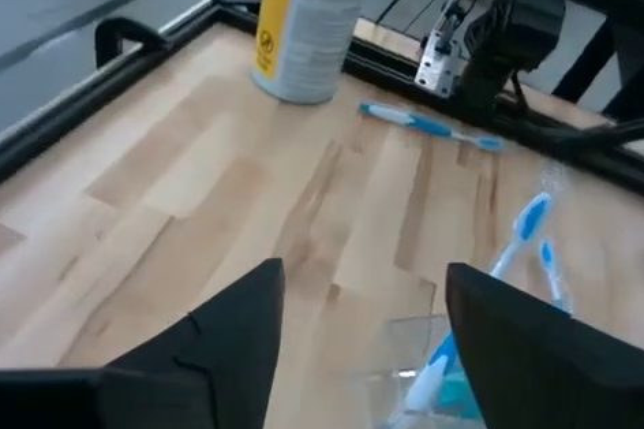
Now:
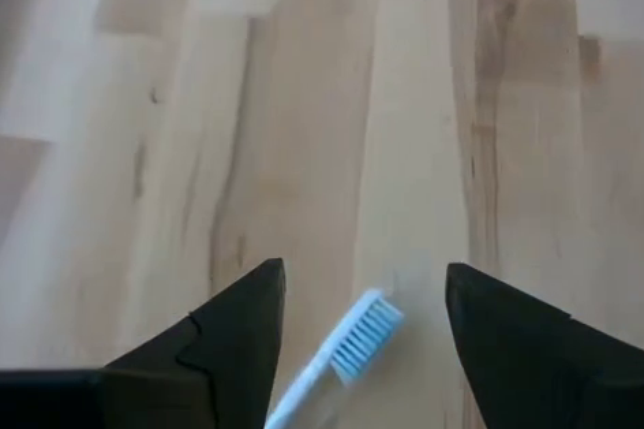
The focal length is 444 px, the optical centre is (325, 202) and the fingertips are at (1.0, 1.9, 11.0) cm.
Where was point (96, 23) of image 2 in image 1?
[85, 191]
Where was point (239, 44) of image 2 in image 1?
[158, 227]
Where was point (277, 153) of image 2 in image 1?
[151, 285]
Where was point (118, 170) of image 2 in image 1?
[55, 264]
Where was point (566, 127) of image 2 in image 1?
[308, 322]
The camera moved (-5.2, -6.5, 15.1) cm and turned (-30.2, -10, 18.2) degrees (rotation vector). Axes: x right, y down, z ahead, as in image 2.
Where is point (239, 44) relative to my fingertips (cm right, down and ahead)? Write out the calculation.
Same point in image 1: (158, 227)
Lens distortion: small
Without the rotation = (158, 227) rotated by (30.2, 10, -18.2) degrees = (210, 29)
Parallax in x = 210 - 239 = -29 px
Pixels from centre = 210 - 325 = -115 px
Depth = (focal length × move right - pixels from centre × move ahead) / parallax = (444 × (-5.2) - (-115) × 15.1) / (-29) = (-2308.8 - (-1736.5)) / (-29) = -572.3 / (-29) = 19.7 cm
Right of the camera = (x - centre x) × depth / focal length = (239 - 325) × 19.7 / 444 = -3.8 cm
Down from the camera = (y - centre y) × depth / focal length = (44 - 202) × 19.7 / 444 = -7.0 cm
From the fingertips = (right, down, depth) - fingertips = (-3.8, -7.0, 19.7) - (1.0, 1.9, 11.0) = (-4.8, -8.9, 8.7) cm
Between the fingers? no
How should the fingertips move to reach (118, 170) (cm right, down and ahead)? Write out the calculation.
Same point in image 1: (55, 264)
Lens distortion: small
Without the rotation = (55, 264) rotated by (30.2, 10, -18.2) degrees = (141, 97)
Parallax in y = 97 - 170 = -73 px
Pixels from centre = 97 - 202 = -105 px
Depth = (focal length × move down - pixels from centre × move ahead) / parallax = (444 × (-6.5) - (-105) × 15.1) / (-73) = (-2886 - (-1585.5)) / (-73) = -1300.5 / (-73) = 17.8 cm
Right of the camera = (x - centre x) × depth / focal length = (118 - 325) × 17.8 / 444 = -8.3 cm
Down from the camera = (y - centre y) × depth / focal length = (170 - 202) × 17.8 / 444 = -1.3 cm
From the fingertips = (right, down, depth) - fingertips = (-8.3, -1.3, 17.8) - (1.0, 1.9, 11.0) = (-9.3, -3.2, 6.8) cm
Between the fingers? no
